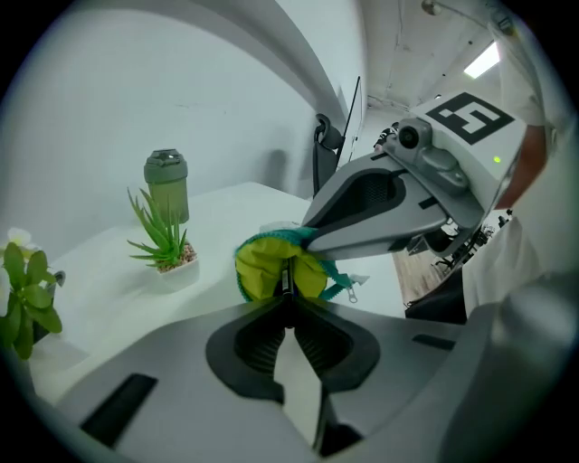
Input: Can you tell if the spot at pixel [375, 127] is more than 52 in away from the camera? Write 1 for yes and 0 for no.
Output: 1
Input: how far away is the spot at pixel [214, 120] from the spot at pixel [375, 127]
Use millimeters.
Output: ~4785 mm
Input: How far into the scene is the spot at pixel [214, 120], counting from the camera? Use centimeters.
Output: ~38.4 cm
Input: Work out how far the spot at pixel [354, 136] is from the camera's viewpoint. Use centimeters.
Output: ~144.7 cm
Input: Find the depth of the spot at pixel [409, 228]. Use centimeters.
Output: ~6.9 cm
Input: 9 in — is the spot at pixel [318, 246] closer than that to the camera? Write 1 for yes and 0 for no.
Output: 1
